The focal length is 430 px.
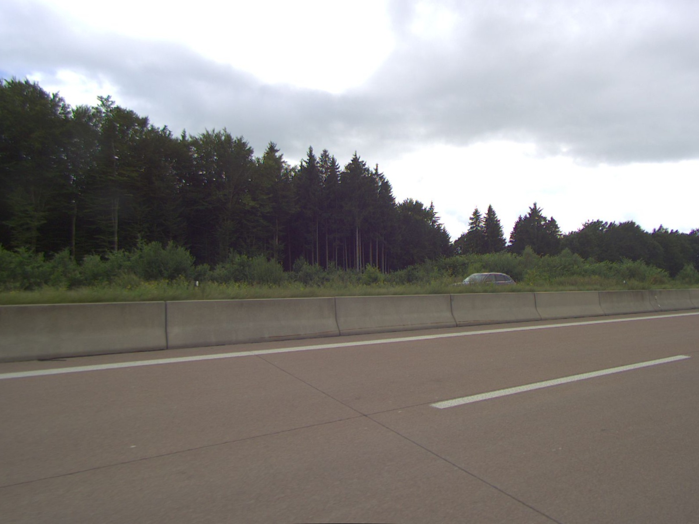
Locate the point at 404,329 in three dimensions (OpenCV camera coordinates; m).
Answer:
(1.26, 1.50, 9.90)

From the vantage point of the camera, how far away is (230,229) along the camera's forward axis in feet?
221

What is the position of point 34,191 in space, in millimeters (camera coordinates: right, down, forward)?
(-39801, -8500, 54269)

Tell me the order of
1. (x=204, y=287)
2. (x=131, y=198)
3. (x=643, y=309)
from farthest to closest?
(x=131, y=198), (x=643, y=309), (x=204, y=287)

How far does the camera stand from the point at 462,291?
11.7 meters

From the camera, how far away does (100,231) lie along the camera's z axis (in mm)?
63091

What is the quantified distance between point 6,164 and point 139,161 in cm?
1489

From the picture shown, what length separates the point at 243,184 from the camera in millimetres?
67794

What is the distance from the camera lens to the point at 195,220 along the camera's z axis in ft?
225

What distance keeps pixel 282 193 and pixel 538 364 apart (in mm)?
68980

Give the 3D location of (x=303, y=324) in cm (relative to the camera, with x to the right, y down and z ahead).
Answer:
(-97, 126, 904)

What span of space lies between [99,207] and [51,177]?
6383 mm

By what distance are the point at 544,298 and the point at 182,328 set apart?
10.8 m

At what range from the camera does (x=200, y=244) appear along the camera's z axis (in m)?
68.6

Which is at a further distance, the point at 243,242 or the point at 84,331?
the point at 243,242

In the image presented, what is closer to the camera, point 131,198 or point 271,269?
point 271,269

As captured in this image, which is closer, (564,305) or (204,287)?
(204,287)

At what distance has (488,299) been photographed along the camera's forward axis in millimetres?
12163

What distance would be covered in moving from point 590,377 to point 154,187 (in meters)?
64.2

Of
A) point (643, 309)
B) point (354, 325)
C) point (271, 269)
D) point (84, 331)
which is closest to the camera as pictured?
point (84, 331)

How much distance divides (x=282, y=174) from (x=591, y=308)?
204 feet

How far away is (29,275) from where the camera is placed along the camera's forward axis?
35.6 meters

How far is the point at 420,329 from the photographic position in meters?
10.0
